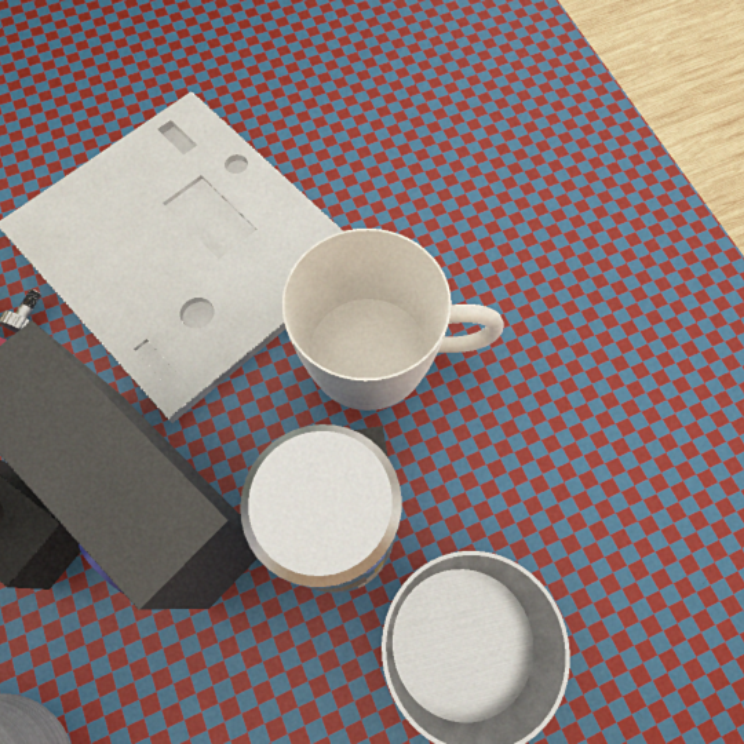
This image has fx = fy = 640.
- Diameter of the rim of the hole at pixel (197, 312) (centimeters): 2
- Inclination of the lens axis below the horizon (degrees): 70
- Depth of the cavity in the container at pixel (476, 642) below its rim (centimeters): 5
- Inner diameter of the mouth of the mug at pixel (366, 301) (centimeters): 9
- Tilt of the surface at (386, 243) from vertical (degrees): 2
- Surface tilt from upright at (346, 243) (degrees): 2
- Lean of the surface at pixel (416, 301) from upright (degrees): 7
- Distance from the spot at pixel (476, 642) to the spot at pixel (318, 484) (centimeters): 16
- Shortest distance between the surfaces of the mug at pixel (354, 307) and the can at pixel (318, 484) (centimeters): 4
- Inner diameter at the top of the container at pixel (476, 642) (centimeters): 9
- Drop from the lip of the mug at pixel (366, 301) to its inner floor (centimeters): 7
